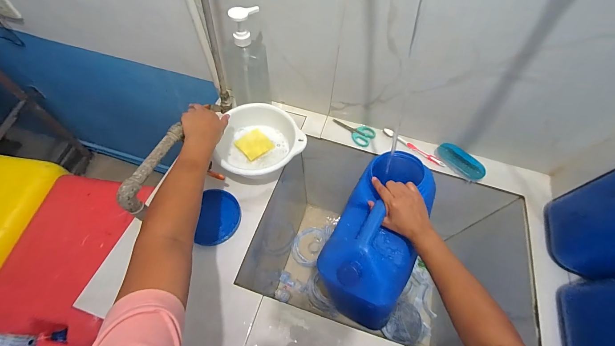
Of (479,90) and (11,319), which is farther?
(11,319)

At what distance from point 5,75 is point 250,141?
1.333m

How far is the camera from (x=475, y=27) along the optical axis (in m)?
0.465

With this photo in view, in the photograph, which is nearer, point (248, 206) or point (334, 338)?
point (334, 338)

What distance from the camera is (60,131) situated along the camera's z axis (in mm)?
1525

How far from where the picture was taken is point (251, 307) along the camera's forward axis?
52.4 centimetres

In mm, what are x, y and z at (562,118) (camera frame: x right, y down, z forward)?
(551, -117, 574)

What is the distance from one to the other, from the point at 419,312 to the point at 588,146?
26.66 inches

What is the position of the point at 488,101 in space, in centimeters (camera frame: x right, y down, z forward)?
(39.4, -15.6, 57.8)

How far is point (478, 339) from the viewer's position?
0.351m

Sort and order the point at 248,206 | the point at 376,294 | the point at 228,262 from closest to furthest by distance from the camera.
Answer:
the point at 376,294 → the point at 228,262 → the point at 248,206

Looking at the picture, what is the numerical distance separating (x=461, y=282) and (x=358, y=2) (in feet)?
1.689

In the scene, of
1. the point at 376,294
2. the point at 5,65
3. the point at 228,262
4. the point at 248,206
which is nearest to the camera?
the point at 376,294

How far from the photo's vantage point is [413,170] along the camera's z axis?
58.0 cm

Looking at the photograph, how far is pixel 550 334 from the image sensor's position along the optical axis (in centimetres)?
52.1

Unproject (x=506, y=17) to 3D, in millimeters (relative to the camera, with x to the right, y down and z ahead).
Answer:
(331, -259, 443)

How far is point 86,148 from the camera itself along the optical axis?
163.3 centimetres

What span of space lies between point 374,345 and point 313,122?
0.545 meters

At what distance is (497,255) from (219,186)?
2.464 feet

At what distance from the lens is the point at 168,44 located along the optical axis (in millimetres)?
769

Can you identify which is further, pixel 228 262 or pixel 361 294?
pixel 228 262

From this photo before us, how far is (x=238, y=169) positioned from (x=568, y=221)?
71.4cm

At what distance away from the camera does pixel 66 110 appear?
1.459m
